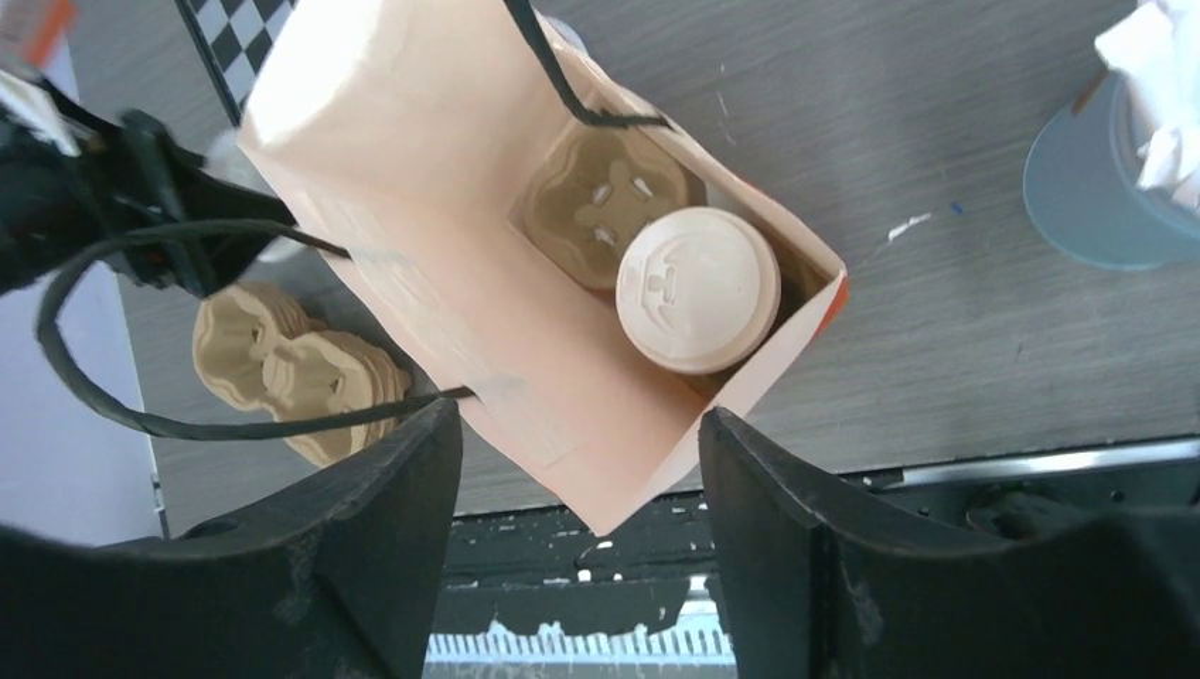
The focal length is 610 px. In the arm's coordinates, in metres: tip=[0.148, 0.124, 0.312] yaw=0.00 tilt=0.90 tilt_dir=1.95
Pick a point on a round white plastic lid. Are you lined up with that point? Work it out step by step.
Round white plastic lid: pixel (698, 276)
Going straight down, the gripper lands at: (740, 362)
Offset right in the image ≈ -0.022 m
Offset up in the image ≈ 0.045 m
Image right, in the arm's axes = (cos(yaw), sin(yaw)) = (cos(0.00), sin(0.00)) = (1.000, 0.000)
Image up, in the arm's axes = (-sin(yaw), cos(yaw)) = (0.000, 1.000)
Move = offset right × image right + offset up × image up = -0.022 × (1.000, 0.000) + 0.045 × (0.000, 1.000) = (-0.022, 0.045) m
Target = tip + move = (0.148, 0.124) + (-0.022, 0.045) = (0.126, 0.169) m
Distance to move = √((-0.022)² + 0.045²) = 0.050 m
Lined up (within 0.02 m)? 0.050 ≥ 0.02, so no
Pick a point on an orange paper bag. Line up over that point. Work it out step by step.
Orange paper bag: pixel (406, 123)
Going straight down, the gripper lands at: (740, 362)
Offset right in the image ≈ -0.147 m
Offset up in the image ≈ 0.120 m
Image right, in the arm's axes = (cos(yaw), sin(yaw)) = (cos(0.00), sin(0.00)) = (1.000, 0.000)
Image up, in the arm's axes = (-sin(yaw), cos(yaw)) = (0.000, 1.000)
Move = offset right × image right + offset up × image up = -0.147 × (1.000, 0.000) + 0.120 × (0.000, 1.000) = (-0.147, 0.120) m
Target = tip + move = (0.148, 0.124) + (-0.147, 0.120) = (0.001, 0.244) m
Distance to move = √((-0.147)² + 0.120²) = 0.190 m
Lined up to begin with (within 0.02 m)? 0.190 ≥ 0.02, so no
